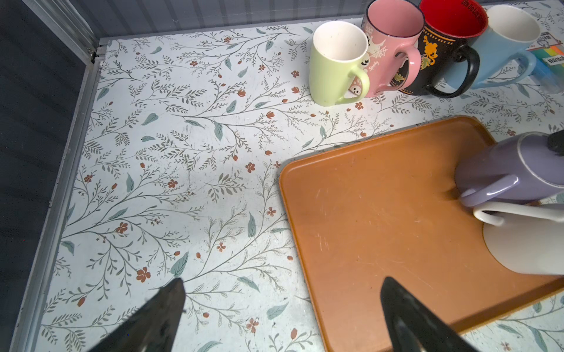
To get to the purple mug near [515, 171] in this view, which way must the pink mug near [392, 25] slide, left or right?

right

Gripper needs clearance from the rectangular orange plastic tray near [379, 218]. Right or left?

left

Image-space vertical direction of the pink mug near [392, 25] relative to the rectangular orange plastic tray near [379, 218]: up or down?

up

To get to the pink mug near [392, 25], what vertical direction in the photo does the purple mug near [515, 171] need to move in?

up

